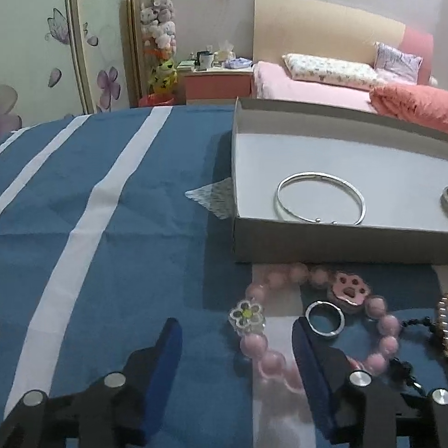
Operator: Were the shallow grey box near (401,164) exchanged with an item placed at the very middle of the picture, in which direction, left or right, would the shallow grey box near (401,164) be carried?
Robot: left
Operator: Suppose a robot must pull the shallow grey box near (401,164), not push it, so it ends up further off-centre in the image. Which side of the shallow grey box near (401,164) should the gripper hold, left or right?
Robot: right
